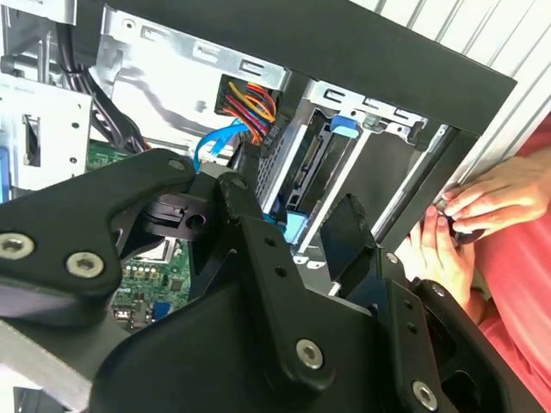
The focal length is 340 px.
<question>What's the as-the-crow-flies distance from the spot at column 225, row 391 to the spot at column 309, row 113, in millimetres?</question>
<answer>180mm.</answer>
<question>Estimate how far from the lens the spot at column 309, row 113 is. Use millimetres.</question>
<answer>213mm.</answer>
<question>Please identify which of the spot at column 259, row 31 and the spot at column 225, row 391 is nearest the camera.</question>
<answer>The spot at column 225, row 391.</answer>
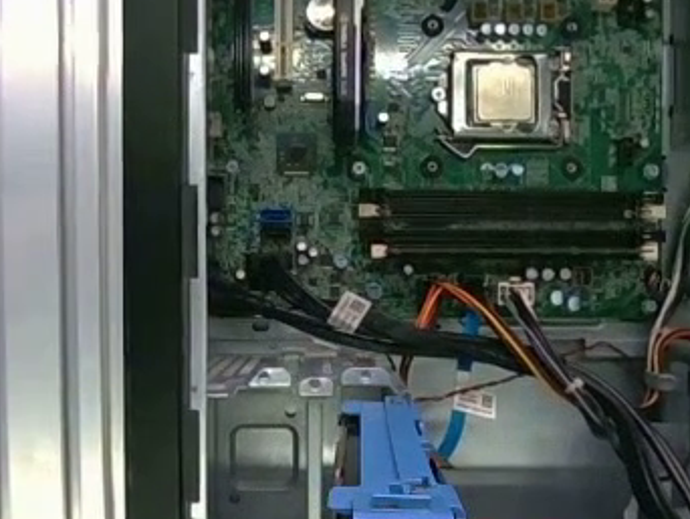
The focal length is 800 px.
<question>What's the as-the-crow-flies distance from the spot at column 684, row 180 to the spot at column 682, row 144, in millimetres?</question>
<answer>22mm.</answer>
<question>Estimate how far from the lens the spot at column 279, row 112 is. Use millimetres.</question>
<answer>427mm.</answer>
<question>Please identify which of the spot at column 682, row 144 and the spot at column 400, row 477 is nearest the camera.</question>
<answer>The spot at column 400, row 477.</answer>
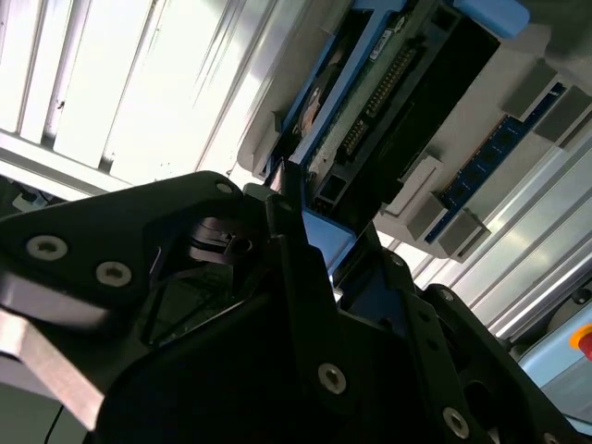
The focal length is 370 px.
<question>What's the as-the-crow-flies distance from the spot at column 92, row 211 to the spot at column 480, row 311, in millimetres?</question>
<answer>392mm.</answer>
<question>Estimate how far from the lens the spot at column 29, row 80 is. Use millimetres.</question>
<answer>235mm.</answer>
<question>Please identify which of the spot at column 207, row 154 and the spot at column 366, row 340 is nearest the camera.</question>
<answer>The spot at column 366, row 340.</answer>
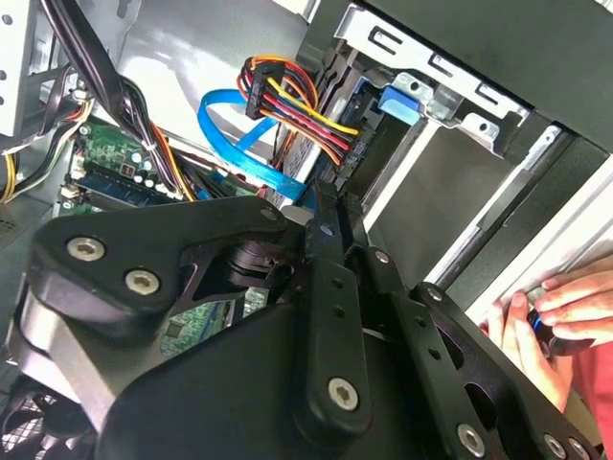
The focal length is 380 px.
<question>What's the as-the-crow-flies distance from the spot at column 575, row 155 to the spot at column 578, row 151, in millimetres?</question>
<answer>2mm.</answer>
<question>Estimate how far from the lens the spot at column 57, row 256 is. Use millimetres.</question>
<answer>67mm.</answer>
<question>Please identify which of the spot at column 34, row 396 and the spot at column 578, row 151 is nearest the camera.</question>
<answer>The spot at column 578, row 151.</answer>
